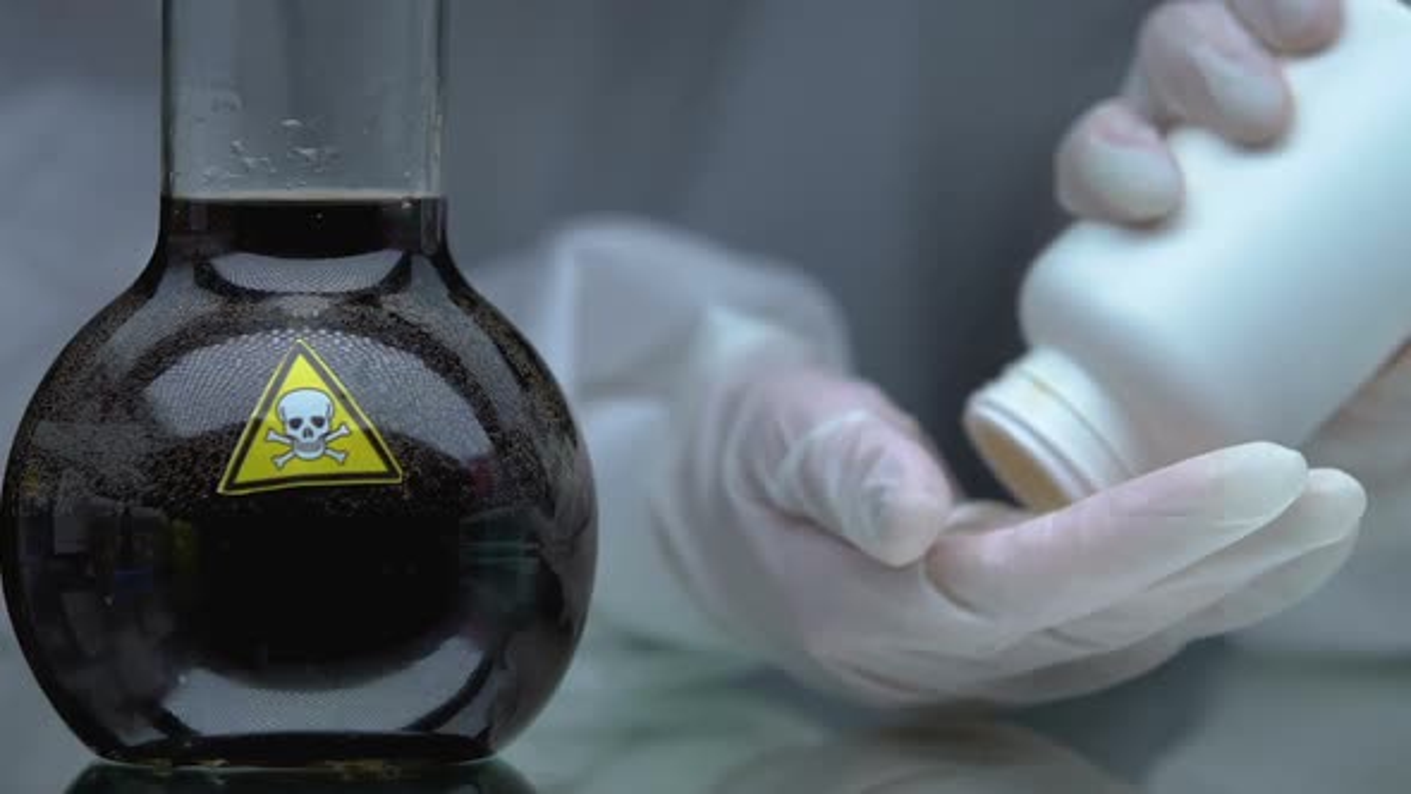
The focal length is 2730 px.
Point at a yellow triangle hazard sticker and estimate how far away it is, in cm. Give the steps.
Position in the image: (307, 436)
Opposite edges: (240, 438), (379, 434)
Size in pixels = sqrt((379 - 240)**2 + (438 - 434)**2) = 139 px
Actual size ~ 2.5 cm
Depth = focal length * actual size / size in pixels = 2730 * 2.5 / 139 = 49.1 cm
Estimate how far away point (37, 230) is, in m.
0.710
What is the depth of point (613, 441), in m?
0.768
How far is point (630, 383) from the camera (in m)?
0.819
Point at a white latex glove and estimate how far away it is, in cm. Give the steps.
Position in the image: (871, 505)
Opposite edges: (484, 283), (1273, 613)
Size in pixels = sqrt((1273 - 484)**2 + (613 - 283)**2) = 855 px
Actual size ~ 19.2 cm
Depth = focal length * actual size / size in pixels = 2730 * 19.2 / 855 = 61.3 cm
